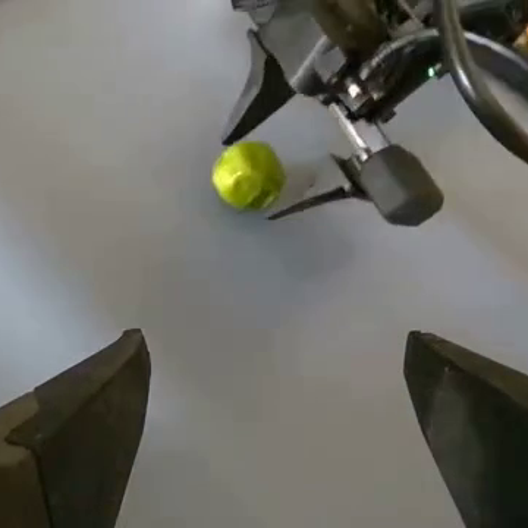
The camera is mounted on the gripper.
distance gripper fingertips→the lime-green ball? around 0.237 m
